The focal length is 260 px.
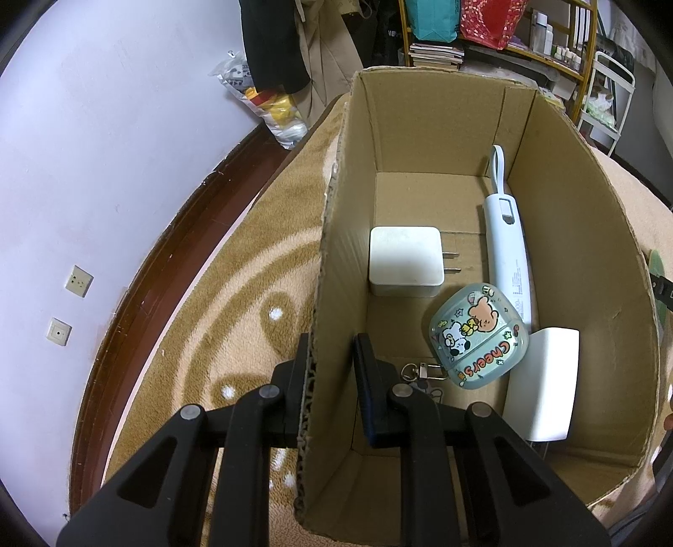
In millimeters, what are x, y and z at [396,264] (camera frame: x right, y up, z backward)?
(40, 6, -162)

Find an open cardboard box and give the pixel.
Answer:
(581, 261)

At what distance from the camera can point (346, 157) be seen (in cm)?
10.5

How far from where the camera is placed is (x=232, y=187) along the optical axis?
99.7 centimetres

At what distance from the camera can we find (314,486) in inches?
2.38

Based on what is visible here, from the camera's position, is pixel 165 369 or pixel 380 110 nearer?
pixel 380 110

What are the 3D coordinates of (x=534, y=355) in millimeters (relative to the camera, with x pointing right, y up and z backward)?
(110, -45, -106)

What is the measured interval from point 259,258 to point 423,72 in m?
0.210

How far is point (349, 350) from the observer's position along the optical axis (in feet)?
0.373

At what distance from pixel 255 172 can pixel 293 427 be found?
3.623ft

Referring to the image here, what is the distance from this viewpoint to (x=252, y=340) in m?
0.201

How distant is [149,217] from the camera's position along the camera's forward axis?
2.472 feet

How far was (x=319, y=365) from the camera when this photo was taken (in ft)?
0.244

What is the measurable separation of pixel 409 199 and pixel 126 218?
0.912 meters

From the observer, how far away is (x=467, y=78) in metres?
0.127

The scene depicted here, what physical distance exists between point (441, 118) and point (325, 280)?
17.3 centimetres

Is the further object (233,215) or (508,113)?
(233,215)

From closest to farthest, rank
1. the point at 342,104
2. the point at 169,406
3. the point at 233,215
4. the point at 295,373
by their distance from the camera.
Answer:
the point at 295,373 < the point at 169,406 < the point at 342,104 < the point at 233,215
